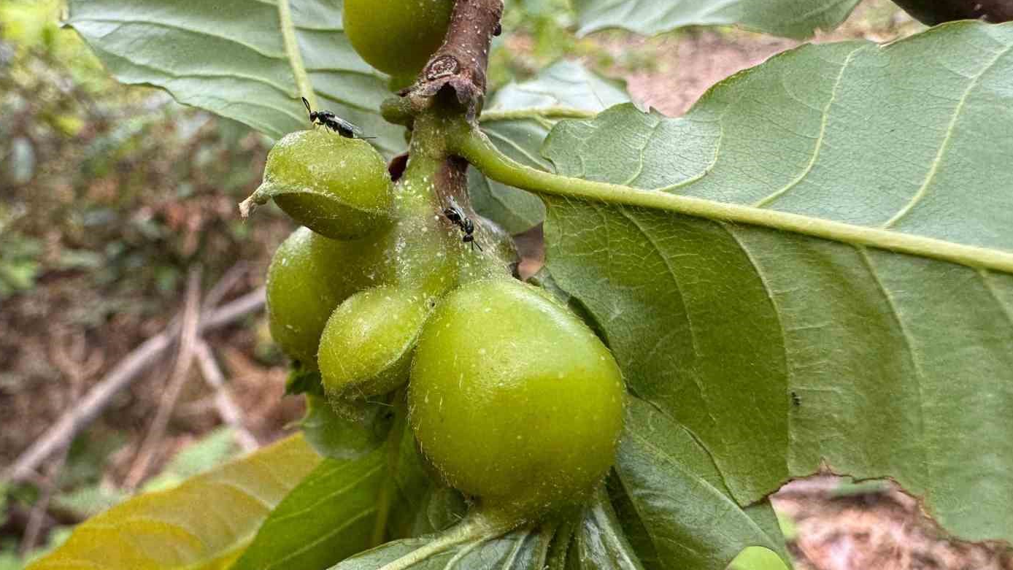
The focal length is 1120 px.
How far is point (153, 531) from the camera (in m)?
0.082
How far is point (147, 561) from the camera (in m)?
0.082
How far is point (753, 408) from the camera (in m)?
0.060
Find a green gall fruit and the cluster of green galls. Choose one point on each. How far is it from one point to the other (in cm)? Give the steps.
Green gall fruit: at (514, 398), depth ≈ 5.5 cm
Cluster of green galls: at (428, 287), depth ≈ 6.3 cm
Difference in the image plane ≈ 0.7 cm
Depth difference = 6.3 − 5.5 = 0.8 cm
Total distance = √(difference in the image plane² + depth difference²) = √(0.7² + 0.8²) = 1.1 cm
